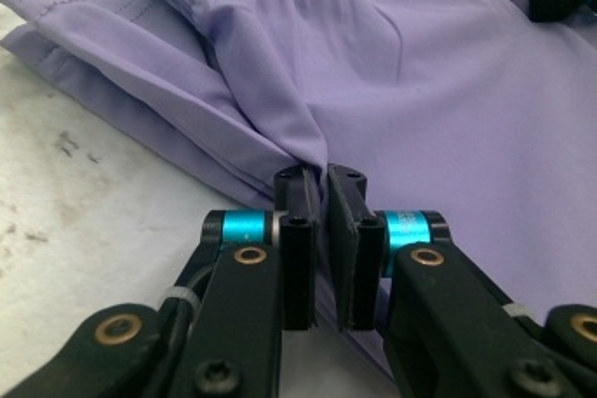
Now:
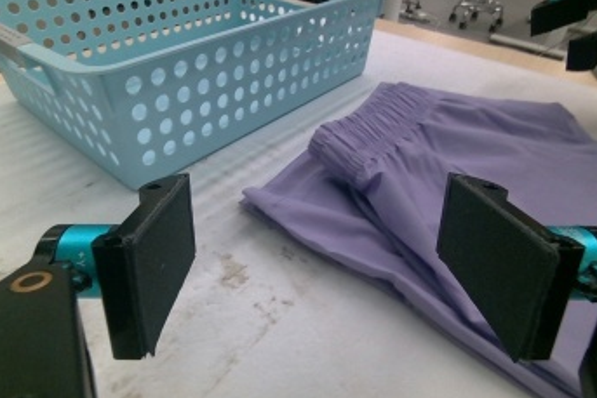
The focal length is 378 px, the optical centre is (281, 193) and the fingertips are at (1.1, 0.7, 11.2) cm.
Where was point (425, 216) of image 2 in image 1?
[308, 92]
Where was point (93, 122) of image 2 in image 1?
out of view
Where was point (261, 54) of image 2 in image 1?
out of view
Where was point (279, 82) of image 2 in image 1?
out of view
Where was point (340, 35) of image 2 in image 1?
out of view
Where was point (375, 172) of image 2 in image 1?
[220, 5]
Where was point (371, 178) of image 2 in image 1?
[214, 14]
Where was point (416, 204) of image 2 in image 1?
[296, 69]
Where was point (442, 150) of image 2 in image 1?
out of view
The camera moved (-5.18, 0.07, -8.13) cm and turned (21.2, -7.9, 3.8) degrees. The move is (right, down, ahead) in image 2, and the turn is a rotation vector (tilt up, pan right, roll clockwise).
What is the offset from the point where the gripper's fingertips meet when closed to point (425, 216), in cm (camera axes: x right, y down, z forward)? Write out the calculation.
In image 1: (308, 92)
Lens distortion: small
Corrected for the turn = (308, 92) rotated by (-21.2, 7.9, -3.8) degrees = (358, 231)
Parallax in x = 358 - 425 = -67 px
Pixels from centre = 358 - 281 = 77 px
Depth = (focal length * move right - pixels from centre * move ahead) / parallax = (378 * (-5.18) - 77 * (-8.13)) / (-67) = (-1958.04 - (-626.01)) / (-67) = -1332.03 / (-67) = 19.9 cm
Right of the camera = (x - centre x) * depth / focal length = (425 - 281) * 19.9 / 378 = 7.6 cm
Down from the camera = (y - centre y) * depth / focal length = (216 - 193) * 19.9 / 378 = 1.2 cm
Offset = (right, down, depth) - fingertips = (7.6, 1.2, 19.9) - (1.1, 0.7, 11.2) = (6.5, 0.5, 8.7) cm
Between the fingers? no
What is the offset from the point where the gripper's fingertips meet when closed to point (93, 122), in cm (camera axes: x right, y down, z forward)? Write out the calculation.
In image 1: out of view, so can't triangulate
Estimated depth ~ 21.5 cm
Right of the camera = (x - centre x) * depth / focal length = (93 - 281) * 21.5 / 378 = -10.7 cm
Down from the camera = (y - centre y) * depth / focal length = (122 - 193) * 21.5 / 378 = -4.0 cm
Offset = (right, down, depth) - fingertips = (-10.7, -4.0, 21.5) - (1.1, 0.7, 11.2) = (-11.8, -4.7, 10.3) cm
Between the fingers? no
